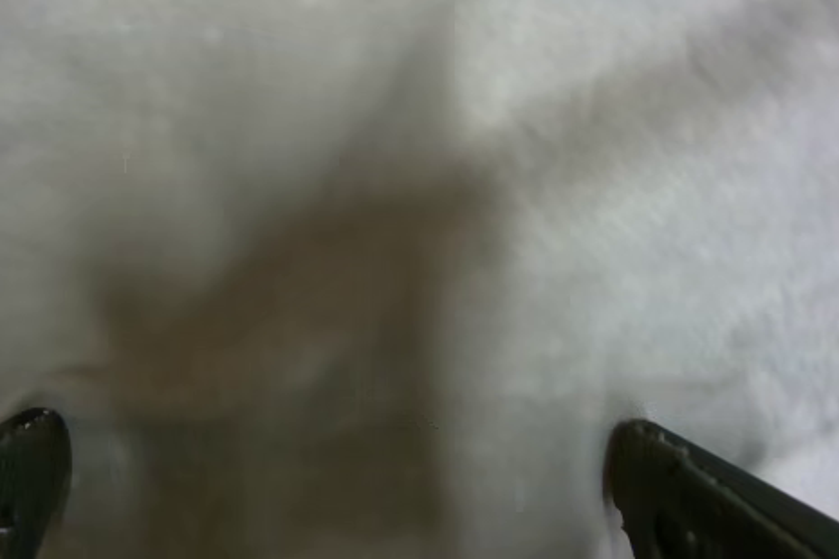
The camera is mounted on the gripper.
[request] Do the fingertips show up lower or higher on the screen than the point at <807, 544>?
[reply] higher
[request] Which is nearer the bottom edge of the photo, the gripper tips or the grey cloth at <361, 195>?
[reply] the gripper tips
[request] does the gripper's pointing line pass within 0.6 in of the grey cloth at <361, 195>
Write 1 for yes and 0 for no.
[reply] 0
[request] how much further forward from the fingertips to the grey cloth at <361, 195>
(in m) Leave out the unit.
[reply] 0.020
